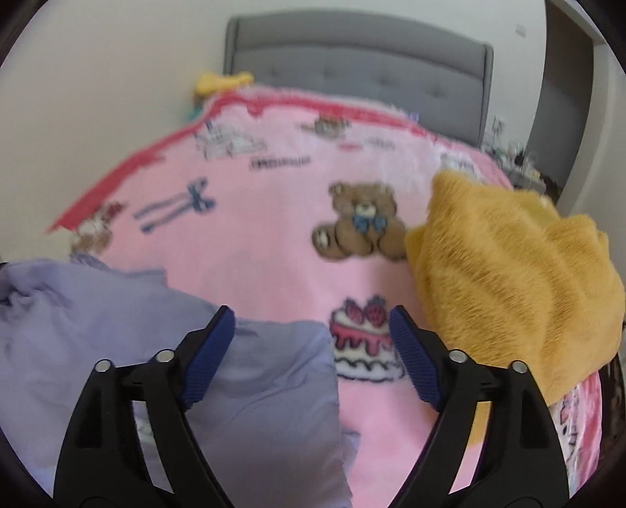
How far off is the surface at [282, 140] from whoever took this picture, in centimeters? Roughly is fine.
66 cm
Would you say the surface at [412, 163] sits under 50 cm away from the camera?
nope
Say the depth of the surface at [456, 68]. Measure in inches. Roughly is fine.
32 in
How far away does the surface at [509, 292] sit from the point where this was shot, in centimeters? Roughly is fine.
14 cm
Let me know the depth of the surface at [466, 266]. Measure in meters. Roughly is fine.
0.16 m
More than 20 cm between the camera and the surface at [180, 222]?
yep
